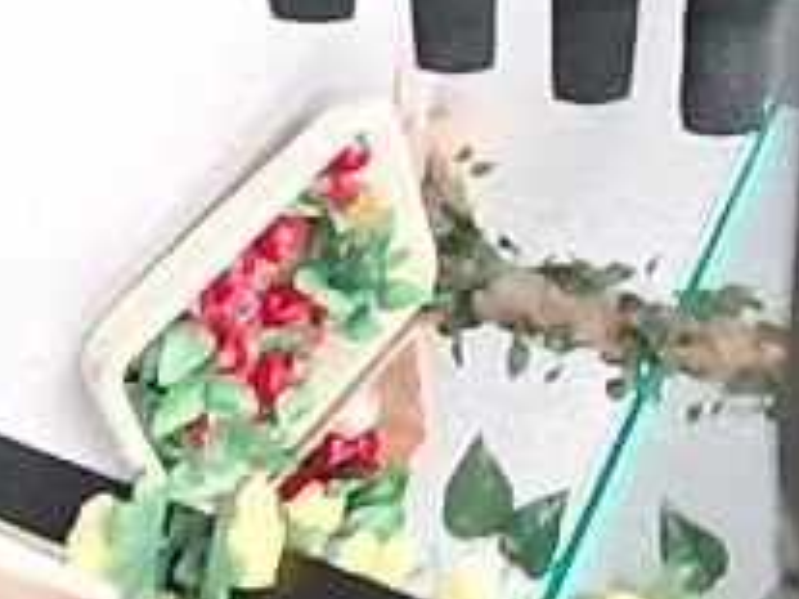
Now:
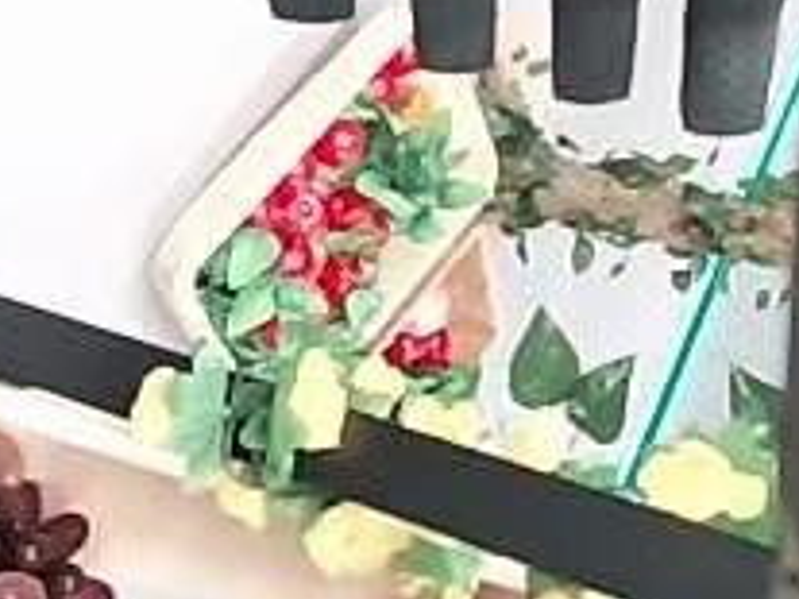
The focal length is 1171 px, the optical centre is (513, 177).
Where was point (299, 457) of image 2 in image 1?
[234, 595]
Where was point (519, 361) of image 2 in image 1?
[453, 490]
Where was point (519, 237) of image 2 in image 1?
[455, 338]
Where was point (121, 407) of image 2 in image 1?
[56, 534]
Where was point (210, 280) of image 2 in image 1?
[140, 375]
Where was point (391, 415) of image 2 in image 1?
[326, 551]
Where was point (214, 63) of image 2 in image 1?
[161, 157]
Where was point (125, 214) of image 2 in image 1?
[59, 305]
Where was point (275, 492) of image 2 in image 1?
out of view
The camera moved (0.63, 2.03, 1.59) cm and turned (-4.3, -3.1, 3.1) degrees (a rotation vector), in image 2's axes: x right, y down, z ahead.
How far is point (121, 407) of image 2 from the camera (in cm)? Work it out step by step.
In image 1: (56, 534)
Lens distortion: small
Without the rotation = (56, 534) rotated by (4.3, 3.1, -3.1) degrees = (153, 456)
Parallax in y = 456 - 407 = 49 px
Pixels from centre = 456 - 177 = 279 px
Depth = (focal length × move down - pixels from centre × move ahead) / parallax = (1171 × 2.03 - 279 × 1.59) / 49 = (2377.13 - 443.61) / 49 = 1933.52 / 49 = 39.5 cm
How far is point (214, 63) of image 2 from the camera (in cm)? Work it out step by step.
In image 1: (161, 157)
Lens distortion: small
Without the rotation = (161, 157) rotated by (4.3, 3.1, -3.1) degrees = (225, 87)
Parallax in y = 87 - 63 = 24 px
Pixels from centre = 87 - 177 = -90 px
Depth = (focal length × move down - pixels from centre × move ahead) / parallax = (1171 × 2.03 - (-90) × 1.59) / 24 = (2377.13 - (-143.1)) / 24 = 2520.23 / 24 = 105.0 cm
